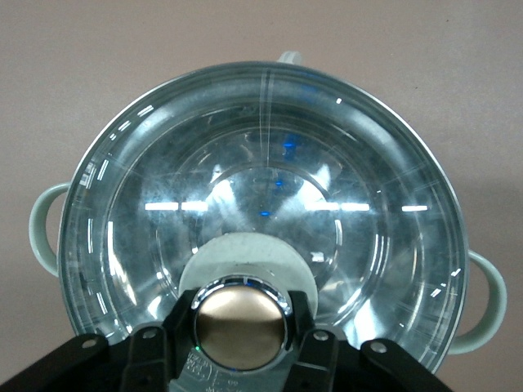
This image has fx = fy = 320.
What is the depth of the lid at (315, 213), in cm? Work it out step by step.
Real size ≈ 22.5 cm
Edge pixels: (69, 192), (463, 226)
Size in pixels = sqrt((463 - 69)^2 + (226 - 192)^2) = 395 px
Depth = focal length * real size / size in pixels = 320 * 22.5 / 395 = 18.2 cm
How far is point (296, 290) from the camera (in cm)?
15.9
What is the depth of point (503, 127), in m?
0.288
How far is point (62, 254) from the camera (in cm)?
19.0
